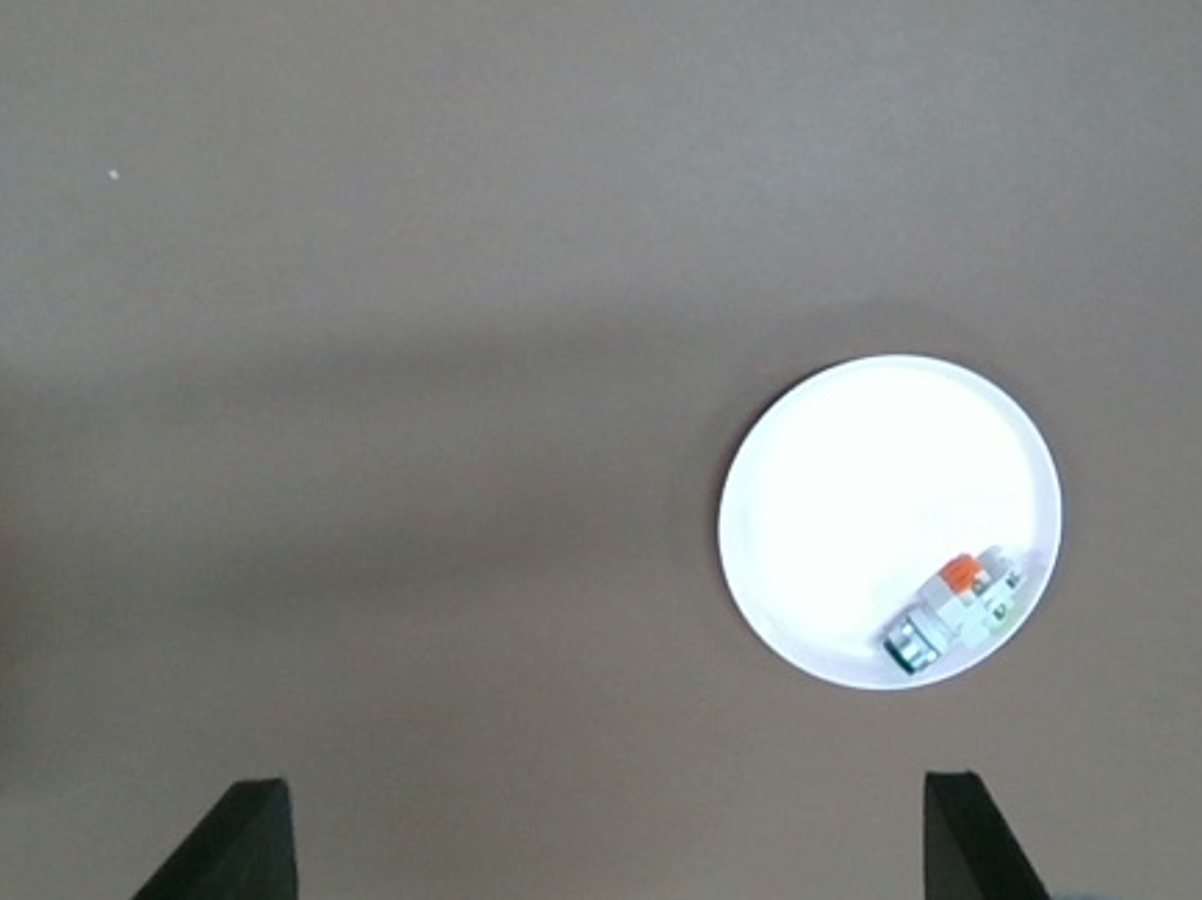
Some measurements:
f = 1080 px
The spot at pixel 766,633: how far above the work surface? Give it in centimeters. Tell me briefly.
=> Measured up from the work surface, the spot at pixel 766,633 is at 1.6 cm.
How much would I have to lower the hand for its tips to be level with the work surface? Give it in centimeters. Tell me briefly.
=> To bring its tips level with the work surface, the hand must descend 41.7 cm.
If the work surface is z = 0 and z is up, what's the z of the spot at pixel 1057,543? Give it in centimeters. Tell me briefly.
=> Relative to the work surface, the height of the spot at pixel 1057,543 is 1.7 cm.
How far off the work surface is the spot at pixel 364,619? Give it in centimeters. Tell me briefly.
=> Measured up from the work surface, the spot at pixel 364,619 is at 0.0 cm.
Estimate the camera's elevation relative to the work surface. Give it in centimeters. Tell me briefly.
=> The lens's height over the work surface is 56.9 cm.
